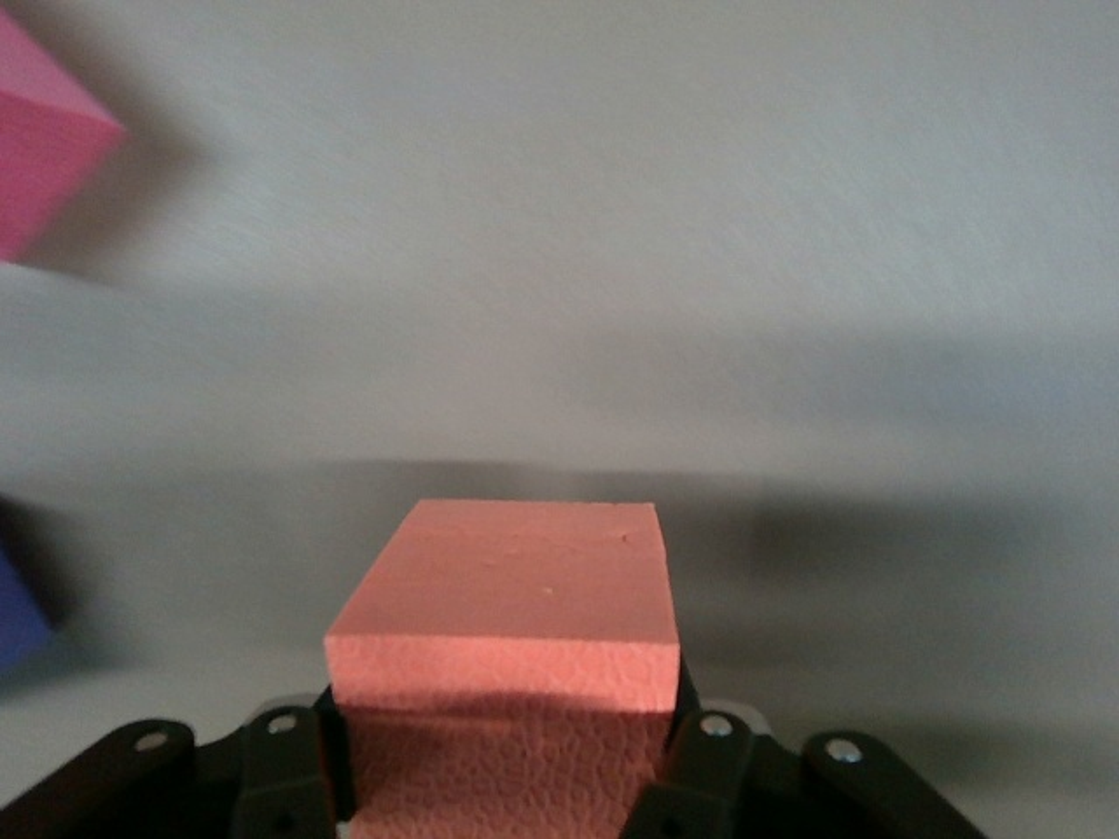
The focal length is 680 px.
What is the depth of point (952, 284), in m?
0.224
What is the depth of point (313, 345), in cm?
22.4
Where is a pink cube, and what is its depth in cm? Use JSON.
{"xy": [56, 131], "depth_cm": 18.9}
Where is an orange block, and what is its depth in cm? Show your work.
Location: (502, 654)
Endpoints: (329, 669), (677, 669)
Apparent size = 677 − 329 = 348 px
True size ≈ 6.1 cm
Depth = focal length × true size ÷ apparent size = 680 × 6.1 ÷ 348 = 11.9 cm
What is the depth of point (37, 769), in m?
0.258
